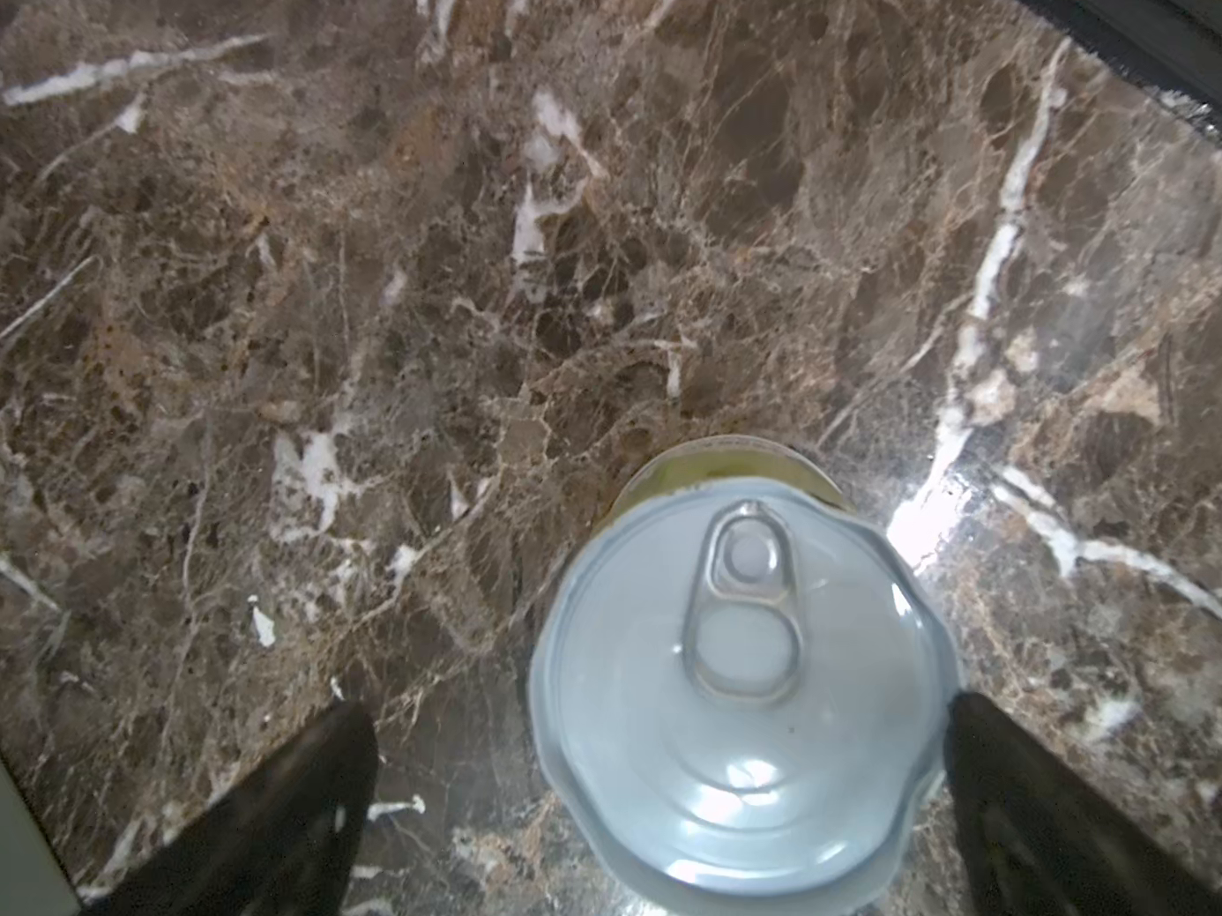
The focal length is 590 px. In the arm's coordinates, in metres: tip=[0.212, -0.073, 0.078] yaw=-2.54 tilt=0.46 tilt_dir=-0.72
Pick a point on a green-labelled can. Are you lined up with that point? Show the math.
Green-labelled can: at (737, 692)
Where the gripper would land: (660, 692)
Gap right in the picture ≈ 0.013 m
Gap up in the picture ≈ 0.001 m
Picture right, in the arm's axes = (cos(yaw), sin(yaw)) = (cos(-2.54), sin(-2.54)) = (-0.824, -0.566)
Picture up, in the arm's axes = (-sin(yaw), cos(yaw)) = (0.566, -0.824)
Move = gap right × picture right + gap up × picture up = 0.013 × (-0.824, -0.566) + 0.001 × (0.566, -0.824) = (-0.010, -0.008) m
New position = tip + move = (0.212, -0.073) + (-0.010, -0.008) = (0.202, -0.081) m
Length of the move = √((-0.010)² + (-0.008)²) = 0.013 m
Lined up (within 0.02 m)? 0.013 < 0.02, so yes
